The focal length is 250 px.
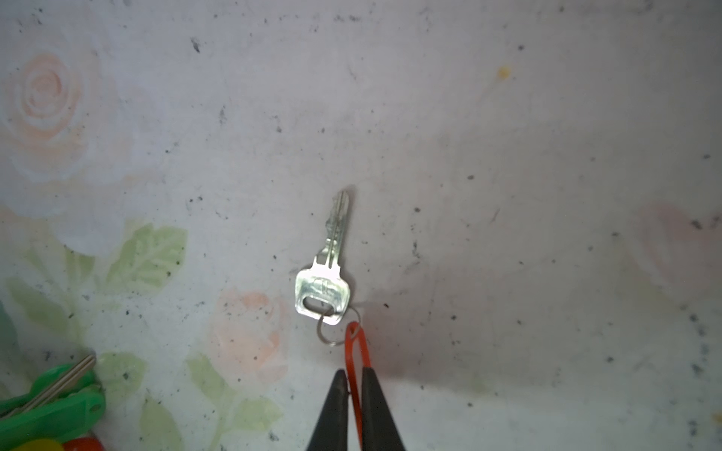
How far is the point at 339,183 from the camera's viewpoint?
0.349 ft

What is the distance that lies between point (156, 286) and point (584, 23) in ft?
0.669

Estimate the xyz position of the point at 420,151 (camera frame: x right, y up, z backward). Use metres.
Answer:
(0.027, 0.032, -0.100)

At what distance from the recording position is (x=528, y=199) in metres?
0.095

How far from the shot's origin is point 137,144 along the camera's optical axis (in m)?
0.120

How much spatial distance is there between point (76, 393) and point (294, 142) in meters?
0.167

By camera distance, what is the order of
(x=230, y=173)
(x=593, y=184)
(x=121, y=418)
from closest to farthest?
(x=593, y=184) < (x=230, y=173) < (x=121, y=418)

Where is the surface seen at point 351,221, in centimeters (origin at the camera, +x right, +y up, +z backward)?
(-0.1, 0.7, -10.7)

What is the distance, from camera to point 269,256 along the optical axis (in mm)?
115

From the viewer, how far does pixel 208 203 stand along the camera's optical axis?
4.61 inches

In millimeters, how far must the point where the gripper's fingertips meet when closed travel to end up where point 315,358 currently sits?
27

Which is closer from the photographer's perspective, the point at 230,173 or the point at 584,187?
the point at 584,187

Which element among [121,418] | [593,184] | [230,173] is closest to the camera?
[593,184]

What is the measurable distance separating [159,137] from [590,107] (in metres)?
0.176

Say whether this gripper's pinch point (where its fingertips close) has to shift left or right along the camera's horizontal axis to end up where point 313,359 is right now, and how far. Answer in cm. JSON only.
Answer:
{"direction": "left", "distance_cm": 1.8}

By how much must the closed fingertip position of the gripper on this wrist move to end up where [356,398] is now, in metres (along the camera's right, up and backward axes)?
(0.002, -0.016, -0.018)

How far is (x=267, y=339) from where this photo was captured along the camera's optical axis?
119 mm

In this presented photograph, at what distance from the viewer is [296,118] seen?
107mm

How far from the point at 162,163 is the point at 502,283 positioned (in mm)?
158

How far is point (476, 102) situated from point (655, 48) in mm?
56

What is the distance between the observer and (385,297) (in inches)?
4.25

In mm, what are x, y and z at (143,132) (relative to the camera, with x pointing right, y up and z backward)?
(-99, 47, -119)

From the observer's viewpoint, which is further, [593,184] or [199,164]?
[199,164]

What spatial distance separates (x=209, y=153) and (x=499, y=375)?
6.06 inches

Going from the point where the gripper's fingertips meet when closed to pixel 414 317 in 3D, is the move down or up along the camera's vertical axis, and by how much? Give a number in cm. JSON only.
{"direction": "up", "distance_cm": 1.9}

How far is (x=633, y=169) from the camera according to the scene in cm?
8.9
